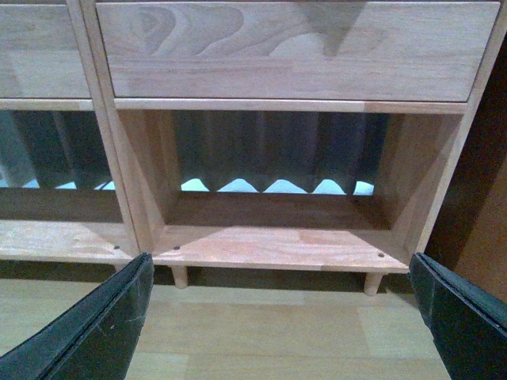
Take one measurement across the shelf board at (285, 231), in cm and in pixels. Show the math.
Real size: about 53.5 cm
Edges: (165, 227), (392, 235)
Size in pixels = sqrt((392 - 165)^2 + (235 - 227)^2) = 227 px
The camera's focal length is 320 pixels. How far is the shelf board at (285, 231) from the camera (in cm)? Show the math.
Distance from the camera = focal length * real size / size in pixels = 320 * 53.5 / 227 = 75.4 cm
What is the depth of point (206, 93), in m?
0.462
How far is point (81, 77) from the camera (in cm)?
46.1
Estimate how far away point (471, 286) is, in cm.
8.1
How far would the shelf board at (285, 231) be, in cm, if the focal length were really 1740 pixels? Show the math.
Distance from the camera = focal length * real size / size in pixels = 1740 * 53.5 / 227 = 410.1 cm
